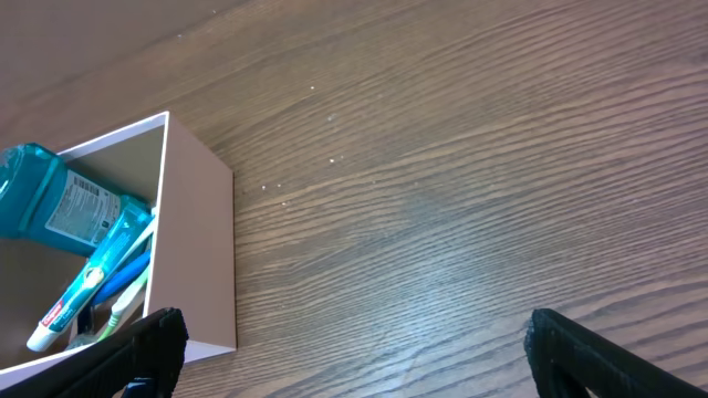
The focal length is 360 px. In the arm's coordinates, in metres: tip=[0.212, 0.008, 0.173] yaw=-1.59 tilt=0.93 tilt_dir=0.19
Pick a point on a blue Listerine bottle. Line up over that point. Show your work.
Blue Listerine bottle: pixel (60, 210)
Spot straight below the gripper: (420, 362)
Offset right in the picture ≈ -0.282 m
Offset up in the picture ≈ 0.113 m
Picture right, in the arm's axes = (cos(yaw), sin(yaw)) = (cos(-1.59), sin(-1.59)) = (-0.019, -1.000)
Picture up, in the arm's axes = (-sin(yaw), cos(yaw)) = (1.000, -0.019)
Move = offset right × picture right + offset up × picture up = -0.282 × (-0.019, -1.000) + 0.113 × (1.000, -0.019) = (0.118, 0.280) m
New position = tip + move = (0.212, 0.008) + (0.118, 0.280) = (0.330, 0.288) m
Distance to move = √(0.118² + 0.280²) = 0.304 m
Already lined up (within 0.02 m)? 0.304 ≥ 0.02, so no
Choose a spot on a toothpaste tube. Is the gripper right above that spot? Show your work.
Toothpaste tube: pixel (128, 232)
Spot straight below the gripper: (420, 362)
Offset right in the picture ≈ -0.255 m
Offset up in the picture ≈ 0.109 m
Picture right, in the arm's axes = (cos(yaw), sin(yaw)) = (cos(-1.59), sin(-1.59)) = (-0.019, -1.000)
Picture up, in the arm's axes = (-sin(yaw), cos(yaw)) = (1.000, -0.019)
Move = offset right × picture right + offset up × picture up = -0.255 × (-0.019, -1.000) + 0.109 × (1.000, -0.019) = (0.114, 0.253) m
New position = tip + move = (0.212, 0.008) + (0.114, 0.253) = (0.326, 0.261) m
Distance to move = √(0.114² + 0.253²) = 0.277 m
Lined up (within 0.02 m)? 0.277 ≥ 0.02, so no
